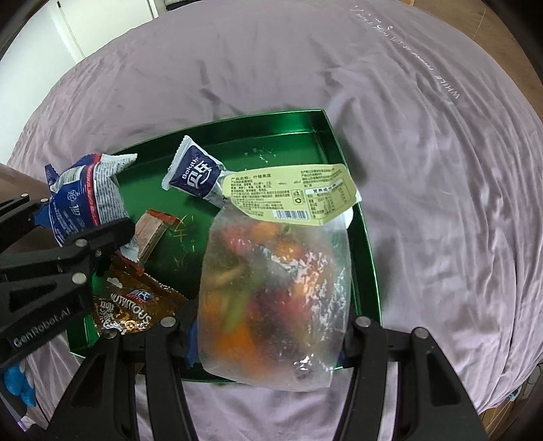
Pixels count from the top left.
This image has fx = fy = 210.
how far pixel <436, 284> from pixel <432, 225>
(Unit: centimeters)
5.7
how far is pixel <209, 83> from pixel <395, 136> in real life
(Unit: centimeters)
23.2
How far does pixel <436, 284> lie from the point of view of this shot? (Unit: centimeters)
14.0
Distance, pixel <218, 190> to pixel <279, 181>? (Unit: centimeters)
6.3
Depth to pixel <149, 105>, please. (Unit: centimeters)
21.8
